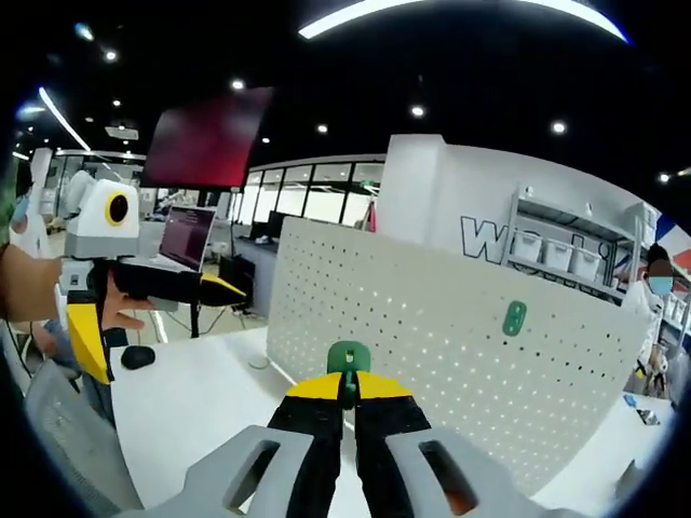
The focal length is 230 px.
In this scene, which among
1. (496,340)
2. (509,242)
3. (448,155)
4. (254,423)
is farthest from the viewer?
(448,155)

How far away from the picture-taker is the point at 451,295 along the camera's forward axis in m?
0.277

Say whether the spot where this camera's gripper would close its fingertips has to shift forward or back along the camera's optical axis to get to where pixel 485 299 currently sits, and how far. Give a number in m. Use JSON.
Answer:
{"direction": "forward", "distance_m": 0.122}

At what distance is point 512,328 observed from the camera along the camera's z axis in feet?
0.735

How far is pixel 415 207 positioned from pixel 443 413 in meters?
2.497

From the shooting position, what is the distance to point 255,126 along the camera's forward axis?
523 mm

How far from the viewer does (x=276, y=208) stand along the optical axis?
5.355m

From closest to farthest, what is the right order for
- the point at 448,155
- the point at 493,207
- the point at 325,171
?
the point at 493,207, the point at 448,155, the point at 325,171

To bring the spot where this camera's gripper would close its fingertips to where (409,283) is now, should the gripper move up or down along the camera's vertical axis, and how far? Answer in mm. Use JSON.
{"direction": "up", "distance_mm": 33}

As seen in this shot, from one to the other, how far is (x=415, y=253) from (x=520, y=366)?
0.219 metres

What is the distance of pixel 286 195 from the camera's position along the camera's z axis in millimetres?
5163

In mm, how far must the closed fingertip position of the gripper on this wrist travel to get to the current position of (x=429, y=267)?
203

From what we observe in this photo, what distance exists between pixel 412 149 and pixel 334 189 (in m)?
2.058

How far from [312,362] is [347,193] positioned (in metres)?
3.920

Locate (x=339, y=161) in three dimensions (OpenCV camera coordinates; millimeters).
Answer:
(-182, -2104, 4181)

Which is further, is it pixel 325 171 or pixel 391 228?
pixel 325 171

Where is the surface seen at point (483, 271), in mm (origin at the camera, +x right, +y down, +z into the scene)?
(168, 5, 251)

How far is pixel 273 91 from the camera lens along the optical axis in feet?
1.673

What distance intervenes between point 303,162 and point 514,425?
5.480 meters

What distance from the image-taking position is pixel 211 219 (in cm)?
66.9

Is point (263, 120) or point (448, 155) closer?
point (263, 120)

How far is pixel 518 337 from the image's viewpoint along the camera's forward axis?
0.716ft

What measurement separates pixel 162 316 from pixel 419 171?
3.298 m

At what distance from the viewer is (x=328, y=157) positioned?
4355mm

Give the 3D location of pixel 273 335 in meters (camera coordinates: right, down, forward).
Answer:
(-0.184, 0.166, 0.524)

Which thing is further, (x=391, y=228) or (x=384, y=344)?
(x=391, y=228)

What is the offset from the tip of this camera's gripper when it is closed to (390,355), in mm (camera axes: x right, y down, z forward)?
(53, 81, 204)
